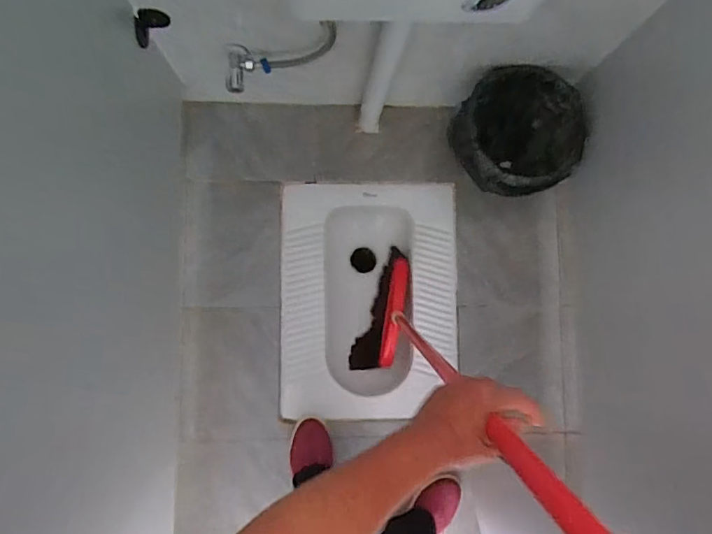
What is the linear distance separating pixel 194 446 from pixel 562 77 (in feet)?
3.786

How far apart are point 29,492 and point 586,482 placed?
1.195 m

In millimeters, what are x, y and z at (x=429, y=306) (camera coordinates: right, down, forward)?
(184, 99, 1242)

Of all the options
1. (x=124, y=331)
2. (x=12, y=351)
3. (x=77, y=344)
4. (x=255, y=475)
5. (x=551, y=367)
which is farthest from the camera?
(x=551, y=367)

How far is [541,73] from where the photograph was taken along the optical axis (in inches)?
42.42

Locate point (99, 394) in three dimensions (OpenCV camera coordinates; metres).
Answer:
(-0.487, 0.242, 0.939)

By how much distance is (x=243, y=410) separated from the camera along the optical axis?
3.968 feet

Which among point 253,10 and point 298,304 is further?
point 298,304

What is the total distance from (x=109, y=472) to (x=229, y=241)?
0.555m

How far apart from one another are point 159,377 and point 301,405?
0.346 meters

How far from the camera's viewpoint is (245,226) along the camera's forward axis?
1229mm

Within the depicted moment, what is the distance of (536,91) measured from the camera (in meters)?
1.112

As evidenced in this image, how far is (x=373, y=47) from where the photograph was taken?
97.6cm

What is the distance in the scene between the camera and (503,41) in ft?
3.478

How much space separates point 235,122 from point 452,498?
105.5cm

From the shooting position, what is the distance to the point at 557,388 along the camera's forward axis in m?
1.296

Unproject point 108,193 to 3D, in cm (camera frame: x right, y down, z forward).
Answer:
(-49.5, -14.8, 99.0)

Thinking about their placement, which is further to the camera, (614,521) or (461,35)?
(614,521)

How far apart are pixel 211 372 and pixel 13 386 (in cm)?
50.0

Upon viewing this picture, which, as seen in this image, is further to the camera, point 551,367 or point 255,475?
point 551,367

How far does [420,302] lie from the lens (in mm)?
1248

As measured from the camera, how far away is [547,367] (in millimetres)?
1305

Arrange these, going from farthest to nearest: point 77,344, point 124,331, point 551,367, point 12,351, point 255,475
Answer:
point 551,367
point 255,475
point 124,331
point 77,344
point 12,351
